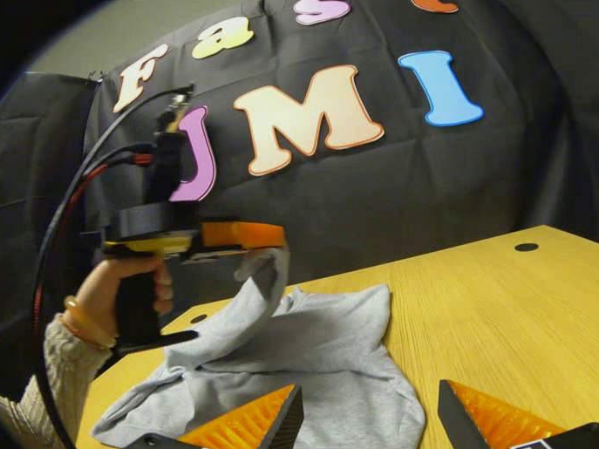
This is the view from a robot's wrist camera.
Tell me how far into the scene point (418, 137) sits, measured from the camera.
The distance between the lens and point (418, 137) is 64.5 cm.
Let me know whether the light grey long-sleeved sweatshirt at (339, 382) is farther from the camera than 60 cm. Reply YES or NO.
NO
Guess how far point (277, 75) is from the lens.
The z-distance from the camera to point (277, 75) is 72.7 cm.
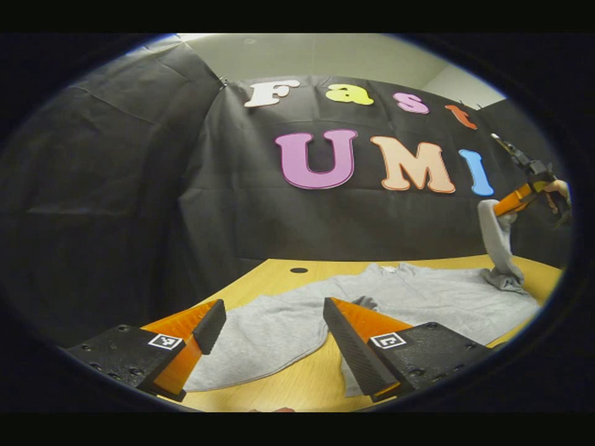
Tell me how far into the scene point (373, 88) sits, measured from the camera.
The distance between the lens and point (373, 88) is 68.0 cm.
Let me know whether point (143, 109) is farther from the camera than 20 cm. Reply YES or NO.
YES
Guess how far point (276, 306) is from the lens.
The z-distance from the camera to point (276, 306) is 32.4 cm.
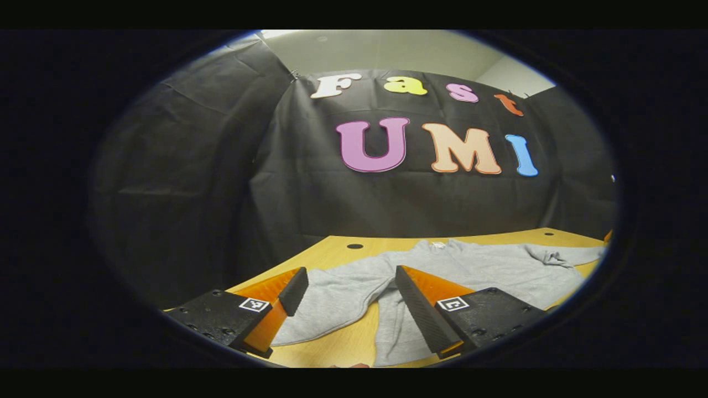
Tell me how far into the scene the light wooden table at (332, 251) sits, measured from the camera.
The distance between the lens and the light wooden table at (332, 251) is 53.8 cm.
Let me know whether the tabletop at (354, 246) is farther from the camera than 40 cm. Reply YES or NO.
YES
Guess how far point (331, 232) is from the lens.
The z-distance from the camera to point (331, 232) is 71.7 cm.
